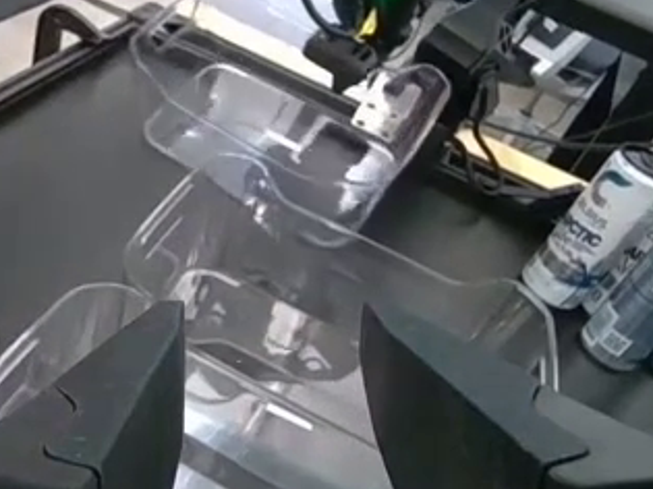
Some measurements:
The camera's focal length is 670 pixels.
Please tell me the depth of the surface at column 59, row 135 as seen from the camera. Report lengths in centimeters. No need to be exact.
That's 59cm.
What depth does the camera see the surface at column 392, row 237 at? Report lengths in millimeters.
The surface at column 392, row 237 sits about 659mm away.
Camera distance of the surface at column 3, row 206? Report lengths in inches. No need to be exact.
It's roughly 20in from the lens.
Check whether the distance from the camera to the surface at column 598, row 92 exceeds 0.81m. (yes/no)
Yes.
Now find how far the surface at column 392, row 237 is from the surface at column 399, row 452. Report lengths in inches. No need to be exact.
Estimated: 22in.
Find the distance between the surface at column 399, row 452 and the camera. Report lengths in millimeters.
It's about 94mm away.
